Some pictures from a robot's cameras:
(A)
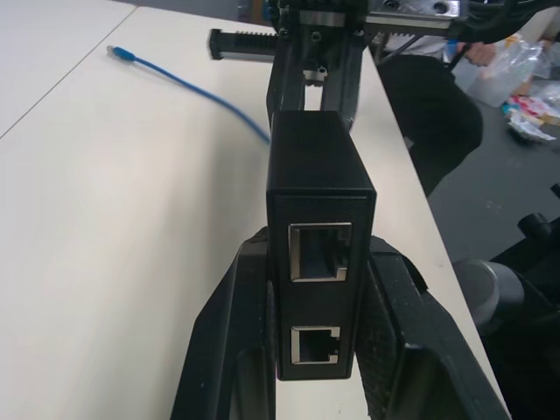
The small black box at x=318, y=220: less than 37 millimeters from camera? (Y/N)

N

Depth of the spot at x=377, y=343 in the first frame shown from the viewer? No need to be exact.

Somewhere near 67 millimeters.

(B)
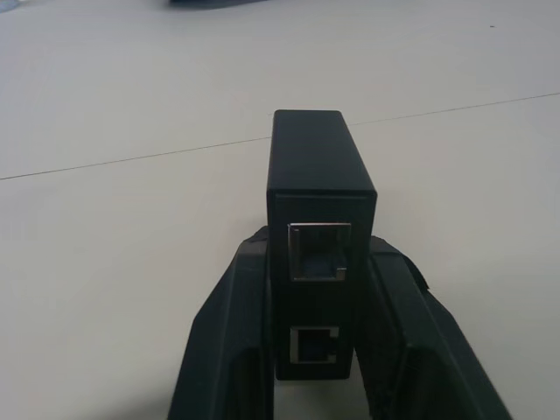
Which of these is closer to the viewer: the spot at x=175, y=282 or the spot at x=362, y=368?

The spot at x=362, y=368 is closer to the camera.

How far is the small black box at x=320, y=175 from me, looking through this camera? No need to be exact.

Roughly 72 millimeters.

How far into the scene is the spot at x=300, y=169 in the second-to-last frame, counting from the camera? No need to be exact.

Depth: 73 millimeters.

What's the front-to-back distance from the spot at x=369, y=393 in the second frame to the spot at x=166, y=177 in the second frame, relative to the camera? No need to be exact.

Around 89 millimeters, I think.

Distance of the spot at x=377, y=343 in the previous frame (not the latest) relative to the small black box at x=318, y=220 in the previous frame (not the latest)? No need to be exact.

Just about 27 millimeters.

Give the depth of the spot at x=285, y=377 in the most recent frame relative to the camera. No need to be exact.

It's 85 millimeters away.

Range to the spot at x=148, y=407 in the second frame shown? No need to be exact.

Its depth is about 88 millimeters.

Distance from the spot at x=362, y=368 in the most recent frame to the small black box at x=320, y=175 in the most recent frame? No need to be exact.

Around 43 millimeters.

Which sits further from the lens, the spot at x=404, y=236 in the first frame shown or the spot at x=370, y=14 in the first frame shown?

The spot at x=404, y=236 in the first frame shown sits farther back.

